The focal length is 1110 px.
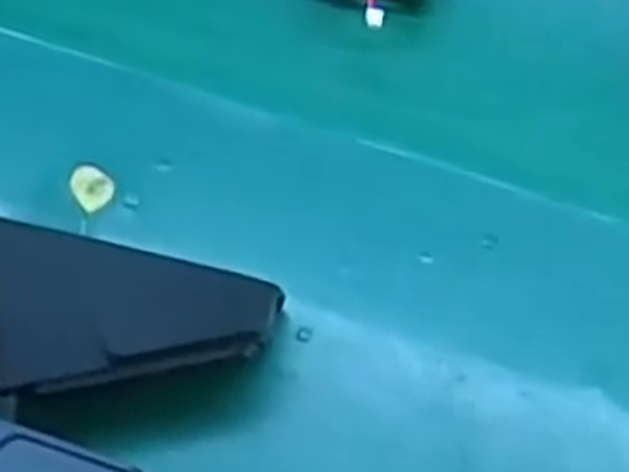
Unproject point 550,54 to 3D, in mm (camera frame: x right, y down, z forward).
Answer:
(71, -55, 331)

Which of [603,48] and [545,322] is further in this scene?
[603,48]

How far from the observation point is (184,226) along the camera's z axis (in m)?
0.297

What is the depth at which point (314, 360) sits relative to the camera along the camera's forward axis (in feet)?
0.921

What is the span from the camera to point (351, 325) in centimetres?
28.5

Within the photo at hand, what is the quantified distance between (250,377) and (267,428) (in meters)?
0.013

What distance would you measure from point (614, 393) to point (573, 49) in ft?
0.361

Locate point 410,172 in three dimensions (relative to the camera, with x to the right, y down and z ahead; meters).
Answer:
(0.027, -0.018, 0.311)

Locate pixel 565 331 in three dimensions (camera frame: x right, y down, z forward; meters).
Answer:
(0.064, 0.024, 0.284)

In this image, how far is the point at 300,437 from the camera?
0.274 meters

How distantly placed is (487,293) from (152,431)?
3.59 inches

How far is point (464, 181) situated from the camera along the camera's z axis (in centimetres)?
30.9

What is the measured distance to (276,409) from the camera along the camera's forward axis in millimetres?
276

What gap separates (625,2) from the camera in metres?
0.339

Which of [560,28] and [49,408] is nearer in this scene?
[49,408]

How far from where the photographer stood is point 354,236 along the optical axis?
29.9 cm

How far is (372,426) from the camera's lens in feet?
0.901

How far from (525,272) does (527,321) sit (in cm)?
1.4

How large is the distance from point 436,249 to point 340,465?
0.206ft

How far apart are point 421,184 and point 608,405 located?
0.077 meters
